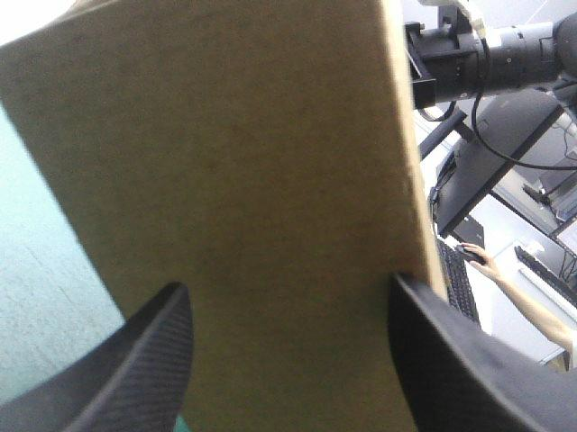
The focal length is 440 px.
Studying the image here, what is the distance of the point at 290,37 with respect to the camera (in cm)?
9.8

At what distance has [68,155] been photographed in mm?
117

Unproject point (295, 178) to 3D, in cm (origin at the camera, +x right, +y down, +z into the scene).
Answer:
(0.3, -0.4, 11.1)

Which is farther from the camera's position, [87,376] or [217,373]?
[217,373]

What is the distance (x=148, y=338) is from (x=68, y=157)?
5.6 cm

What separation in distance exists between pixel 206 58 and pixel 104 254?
6.4cm

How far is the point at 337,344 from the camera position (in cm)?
13.0

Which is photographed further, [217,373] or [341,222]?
[217,373]

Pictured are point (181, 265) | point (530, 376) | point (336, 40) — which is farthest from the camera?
point (181, 265)

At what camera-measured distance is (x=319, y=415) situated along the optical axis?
5.61 inches

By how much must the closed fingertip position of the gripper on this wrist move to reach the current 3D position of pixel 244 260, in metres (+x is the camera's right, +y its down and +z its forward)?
(-0.013, -0.013, 0.002)

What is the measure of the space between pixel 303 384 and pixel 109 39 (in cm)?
11.1

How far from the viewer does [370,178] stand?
10.9 cm

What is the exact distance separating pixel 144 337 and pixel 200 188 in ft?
0.134

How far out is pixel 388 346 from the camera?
0.129 meters

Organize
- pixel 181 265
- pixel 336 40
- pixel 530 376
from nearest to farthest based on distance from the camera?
pixel 530 376, pixel 336 40, pixel 181 265

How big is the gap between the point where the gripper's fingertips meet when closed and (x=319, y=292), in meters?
0.010

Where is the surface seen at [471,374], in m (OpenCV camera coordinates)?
(0.030, 0.029, 0.072)

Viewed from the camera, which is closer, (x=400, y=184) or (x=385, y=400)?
(x=400, y=184)

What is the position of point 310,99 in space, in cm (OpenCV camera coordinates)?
(0.6, -2.2, 10.3)

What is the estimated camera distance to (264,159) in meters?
0.110

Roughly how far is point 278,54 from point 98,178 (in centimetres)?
5.8

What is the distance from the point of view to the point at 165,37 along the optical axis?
10.1 cm

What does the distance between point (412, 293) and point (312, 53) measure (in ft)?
0.193

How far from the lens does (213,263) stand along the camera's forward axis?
12.4cm

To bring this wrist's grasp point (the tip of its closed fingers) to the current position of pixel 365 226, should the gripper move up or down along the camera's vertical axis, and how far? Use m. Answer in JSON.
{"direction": "up", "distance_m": 0.023}

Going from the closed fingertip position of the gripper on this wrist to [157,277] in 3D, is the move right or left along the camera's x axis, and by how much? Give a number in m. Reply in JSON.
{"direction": "left", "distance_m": 0.038}
